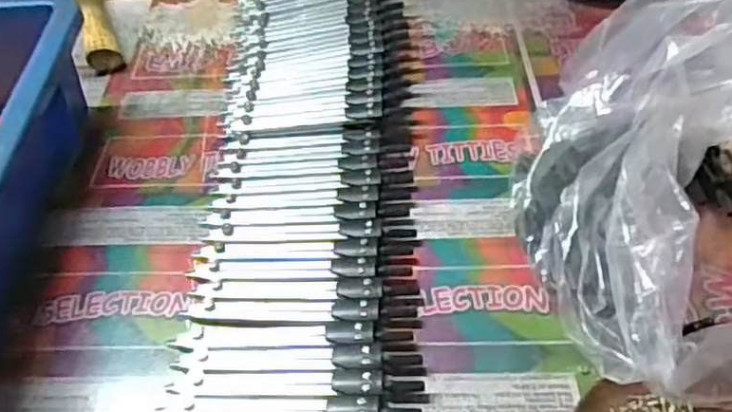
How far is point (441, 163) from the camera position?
1.347 feet

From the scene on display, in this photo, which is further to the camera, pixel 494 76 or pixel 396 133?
pixel 494 76

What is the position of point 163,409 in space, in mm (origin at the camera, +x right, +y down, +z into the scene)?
(-91, 91, 294)

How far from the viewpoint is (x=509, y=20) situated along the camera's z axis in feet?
1.712

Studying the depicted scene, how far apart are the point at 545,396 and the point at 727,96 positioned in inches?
7.32

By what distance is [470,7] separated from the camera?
53.2 cm

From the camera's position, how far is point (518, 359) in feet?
1.036

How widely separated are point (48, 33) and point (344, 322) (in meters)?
0.228

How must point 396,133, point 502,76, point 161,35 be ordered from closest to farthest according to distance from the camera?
1. point 396,133
2. point 502,76
3. point 161,35

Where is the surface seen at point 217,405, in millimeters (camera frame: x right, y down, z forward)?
(-67, 89, 295)

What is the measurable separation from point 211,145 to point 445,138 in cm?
14.6

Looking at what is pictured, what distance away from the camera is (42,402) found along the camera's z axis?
0.300m

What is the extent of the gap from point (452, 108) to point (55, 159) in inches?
9.55

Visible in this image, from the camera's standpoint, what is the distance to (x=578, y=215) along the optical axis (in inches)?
12.83

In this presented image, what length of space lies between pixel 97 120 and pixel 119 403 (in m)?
0.215

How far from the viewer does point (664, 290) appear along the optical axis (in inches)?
10.74

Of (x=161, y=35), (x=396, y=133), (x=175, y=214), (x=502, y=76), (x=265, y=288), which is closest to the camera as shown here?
(x=265, y=288)

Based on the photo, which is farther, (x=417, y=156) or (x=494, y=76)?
(x=494, y=76)

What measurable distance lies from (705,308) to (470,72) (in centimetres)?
21.8

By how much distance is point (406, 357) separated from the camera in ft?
1.020

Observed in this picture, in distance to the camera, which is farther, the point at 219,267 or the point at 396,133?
the point at 396,133

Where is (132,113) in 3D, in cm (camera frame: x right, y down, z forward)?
(-15.6, -6.1, 45.2)

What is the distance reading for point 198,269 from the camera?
352 millimetres
